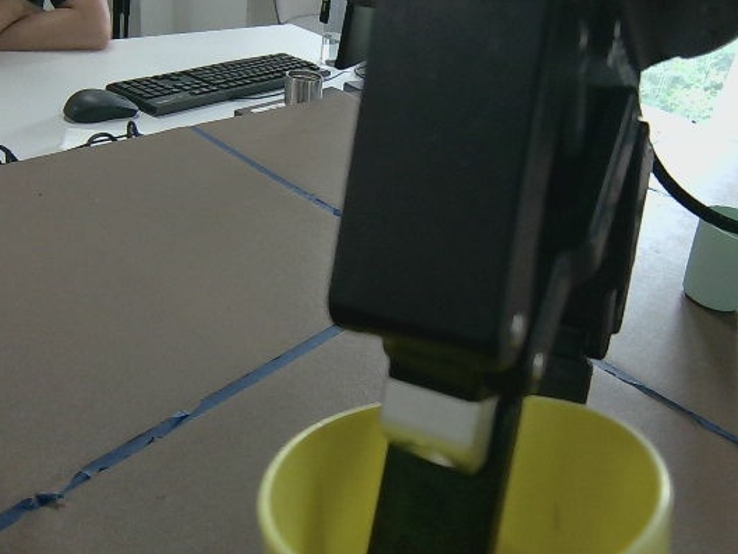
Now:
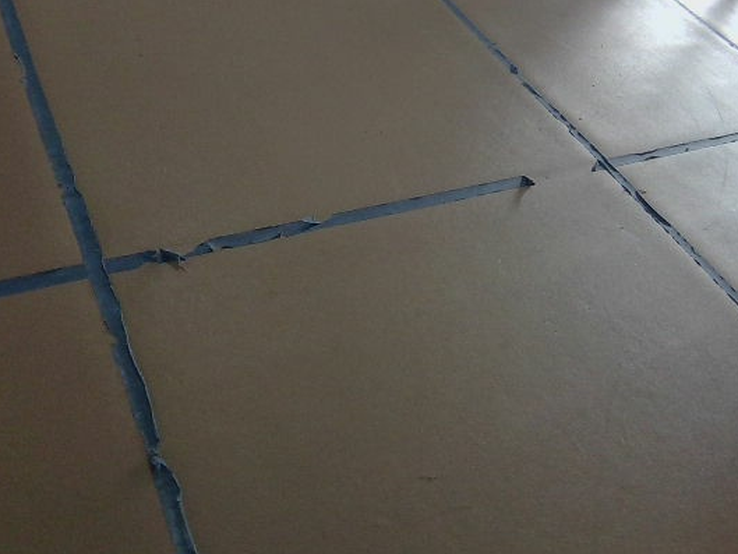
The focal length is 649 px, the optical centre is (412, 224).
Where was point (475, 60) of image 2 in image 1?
[299, 214]
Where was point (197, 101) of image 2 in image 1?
[39, 335]
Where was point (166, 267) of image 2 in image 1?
[45, 510]
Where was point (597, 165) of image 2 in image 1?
hidden
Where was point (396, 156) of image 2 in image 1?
[249, 325]
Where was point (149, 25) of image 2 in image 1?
out of view
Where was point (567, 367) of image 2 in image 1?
hidden
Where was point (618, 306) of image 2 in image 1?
hidden
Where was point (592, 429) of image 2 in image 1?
hidden
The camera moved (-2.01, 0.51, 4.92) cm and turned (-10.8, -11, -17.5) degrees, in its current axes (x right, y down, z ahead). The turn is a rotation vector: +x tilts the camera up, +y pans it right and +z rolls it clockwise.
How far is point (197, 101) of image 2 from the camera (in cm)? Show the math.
Match in image 1: (39, 335)
Lens distortion: small
With the camera's turn undone = (39, 335) rotated by (10.8, 11, 17.5) degrees = (192, 120)
Parallax in y = 120 − 101 = 19 px
Pixels from centre = 120 − 224 = -104 px
Depth = (focal length × move down − pixels from centre × move ahead) / parallax = (649 × 0.51 − (-104) × 4.92) / 19 = (330.99 − (-511.68)) / 19 = 842.67 / 19 = 44.4 cm
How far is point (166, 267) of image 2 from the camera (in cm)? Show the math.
Match in image 1: (45, 510)
Lens distortion: small
With the camera's turn undone = (45, 510) rotated by (10.8, 11, 17.5) degrees = (165, 269)
Parallax in y = 269 − 267 = 2 px, too small to triangulate
Depth by eye ≈ 34.6 cm
